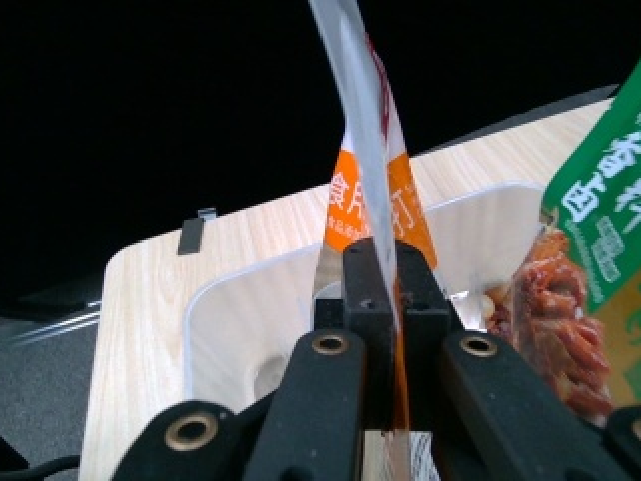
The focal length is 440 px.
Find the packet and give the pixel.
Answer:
(371, 181)

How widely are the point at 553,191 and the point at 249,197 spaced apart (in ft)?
2.59

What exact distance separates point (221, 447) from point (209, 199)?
0.95 m

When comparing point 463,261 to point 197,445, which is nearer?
point 197,445

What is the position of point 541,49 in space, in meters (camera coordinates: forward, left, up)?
(0.931, -0.484, 0.419)

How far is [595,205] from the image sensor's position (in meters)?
0.22

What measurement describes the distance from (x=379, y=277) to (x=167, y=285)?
1.132 feet

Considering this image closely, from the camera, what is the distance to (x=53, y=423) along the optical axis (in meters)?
1.02

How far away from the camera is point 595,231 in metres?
0.21

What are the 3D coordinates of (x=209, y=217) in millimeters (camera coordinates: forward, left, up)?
(479, 121, 25)

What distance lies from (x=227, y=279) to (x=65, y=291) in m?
1.13

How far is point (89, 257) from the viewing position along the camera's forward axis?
1.03 meters

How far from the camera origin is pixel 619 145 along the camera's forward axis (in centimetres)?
21.5

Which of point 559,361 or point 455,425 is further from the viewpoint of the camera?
point 559,361

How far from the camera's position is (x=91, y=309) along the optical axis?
122.7 centimetres

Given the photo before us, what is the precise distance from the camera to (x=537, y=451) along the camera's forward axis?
0.154ft

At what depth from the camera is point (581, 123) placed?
0.44 meters

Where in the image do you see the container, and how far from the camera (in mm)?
(241, 331), 294 mm

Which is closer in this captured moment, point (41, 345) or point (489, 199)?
point (489, 199)
